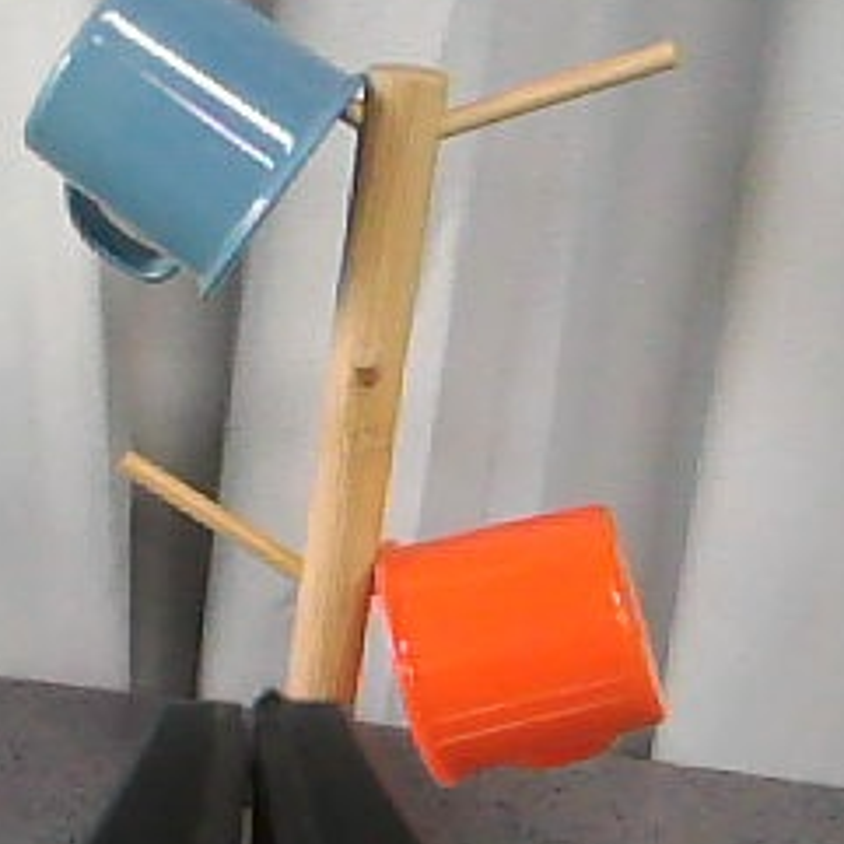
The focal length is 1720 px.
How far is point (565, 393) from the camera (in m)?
0.65
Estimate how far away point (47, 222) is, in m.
0.64
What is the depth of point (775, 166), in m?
0.60
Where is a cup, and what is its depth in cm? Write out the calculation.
Position in the image: (176, 117)
Edges: (67, 53), (274, 198)
Apparent span = sqrt((274 - 67)^2 + (198 - 53)^2) = 253 px
Real span: about 6.6 cm
Depth = focal length * real span / apparent span = 1720 * 6.6 / 253 = 44.9 cm
